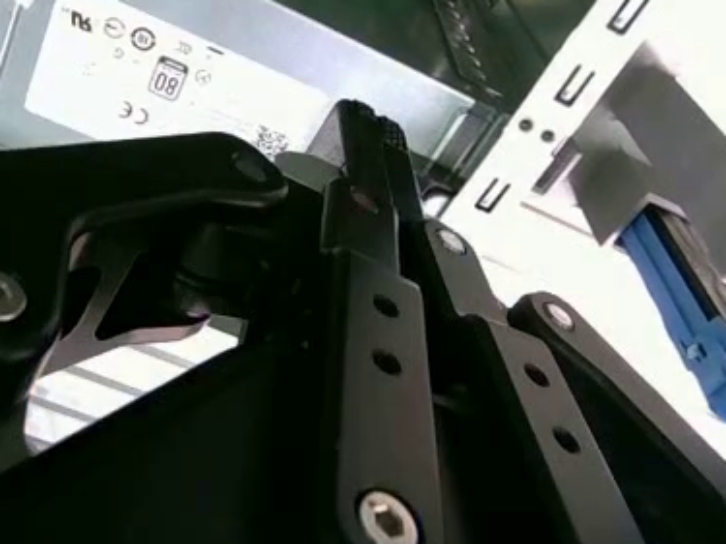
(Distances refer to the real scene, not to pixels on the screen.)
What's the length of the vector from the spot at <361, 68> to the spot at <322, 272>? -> 0.120 meters.
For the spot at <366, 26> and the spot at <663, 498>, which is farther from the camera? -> The spot at <366, 26>.
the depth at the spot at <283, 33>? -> 0.201 meters.
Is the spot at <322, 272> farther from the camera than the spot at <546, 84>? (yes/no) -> No.
